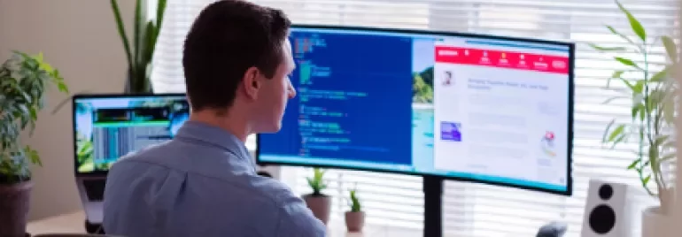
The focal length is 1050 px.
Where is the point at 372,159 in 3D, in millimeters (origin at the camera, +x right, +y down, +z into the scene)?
(74, 97, 2484)

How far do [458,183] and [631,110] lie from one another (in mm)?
609

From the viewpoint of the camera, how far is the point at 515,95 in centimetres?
228

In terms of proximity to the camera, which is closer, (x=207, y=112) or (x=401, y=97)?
(x=207, y=112)

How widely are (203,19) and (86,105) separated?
1026 mm

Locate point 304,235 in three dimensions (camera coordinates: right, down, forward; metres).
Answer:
(-0.06, 0.18, 1.62)

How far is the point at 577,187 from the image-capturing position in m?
2.76

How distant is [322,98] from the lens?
2.49 meters

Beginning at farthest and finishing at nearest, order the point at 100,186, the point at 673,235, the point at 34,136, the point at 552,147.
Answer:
the point at 34,136, the point at 100,186, the point at 552,147, the point at 673,235

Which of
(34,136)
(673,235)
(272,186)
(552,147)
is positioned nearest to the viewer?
(673,235)

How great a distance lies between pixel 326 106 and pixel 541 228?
1.88 feet

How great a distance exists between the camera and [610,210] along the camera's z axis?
239 cm

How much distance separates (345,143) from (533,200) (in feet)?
2.04

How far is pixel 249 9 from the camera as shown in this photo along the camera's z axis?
1736mm

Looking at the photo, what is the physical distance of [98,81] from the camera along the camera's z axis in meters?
3.32

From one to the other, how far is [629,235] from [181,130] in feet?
3.81

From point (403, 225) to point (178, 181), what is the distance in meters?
1.48

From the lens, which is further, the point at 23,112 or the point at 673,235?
the point at 23,112

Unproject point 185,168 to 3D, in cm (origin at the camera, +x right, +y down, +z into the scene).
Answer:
(-25, 8, 167)

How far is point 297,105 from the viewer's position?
8.29 feet

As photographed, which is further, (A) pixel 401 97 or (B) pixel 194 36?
(A) pixel 401 97

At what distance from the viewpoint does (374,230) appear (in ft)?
8.97

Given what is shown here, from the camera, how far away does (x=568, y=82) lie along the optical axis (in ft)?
7.28
